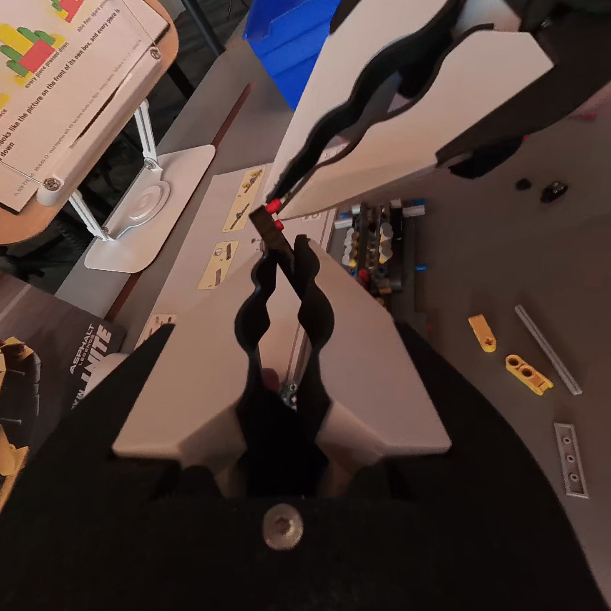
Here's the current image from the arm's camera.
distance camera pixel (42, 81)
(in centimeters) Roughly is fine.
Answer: Around 30 centimeters.
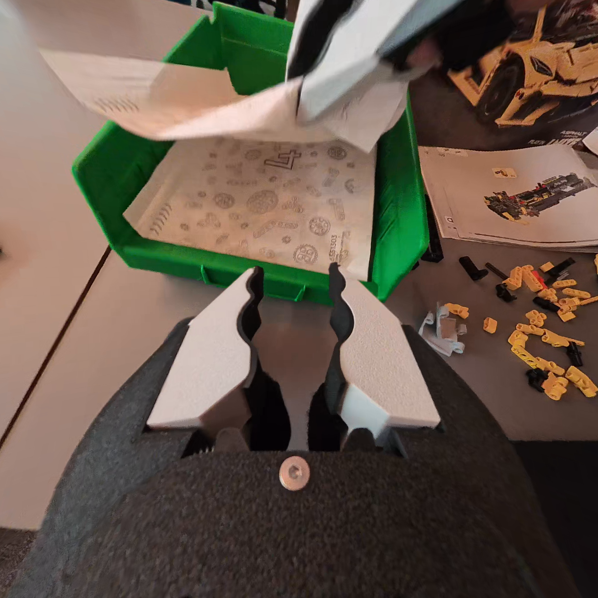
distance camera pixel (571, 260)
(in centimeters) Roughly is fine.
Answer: Around 30 centimeters.
